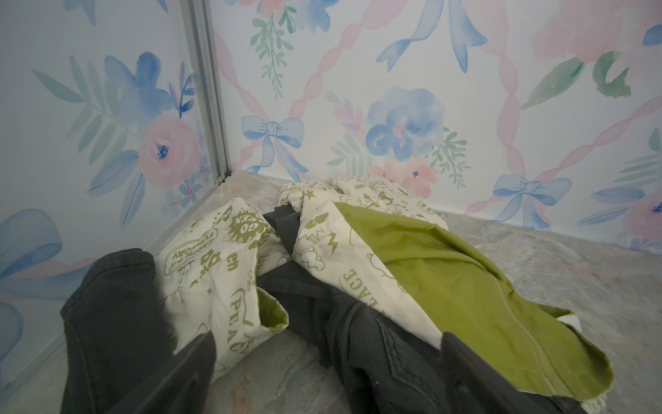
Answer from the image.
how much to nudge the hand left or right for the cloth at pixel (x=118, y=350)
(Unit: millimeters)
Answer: From here, 190 millimeters to the left.
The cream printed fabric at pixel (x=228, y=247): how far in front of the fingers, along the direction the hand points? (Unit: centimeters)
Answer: 11 centimeters forward.
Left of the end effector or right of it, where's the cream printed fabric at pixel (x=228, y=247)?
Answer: My answer: left.
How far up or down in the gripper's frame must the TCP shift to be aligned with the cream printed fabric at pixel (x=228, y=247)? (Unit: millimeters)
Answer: It's 33 millimeters down in the gripper's frame.
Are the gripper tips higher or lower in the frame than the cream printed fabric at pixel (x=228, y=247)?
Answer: The gripper tips are lower in the frame.
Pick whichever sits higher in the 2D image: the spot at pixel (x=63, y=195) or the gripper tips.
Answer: The spot at pixel (x=63, y=195) is higher in the 2D image.
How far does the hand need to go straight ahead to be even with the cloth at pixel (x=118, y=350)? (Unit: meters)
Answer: 0.08 meters forward.
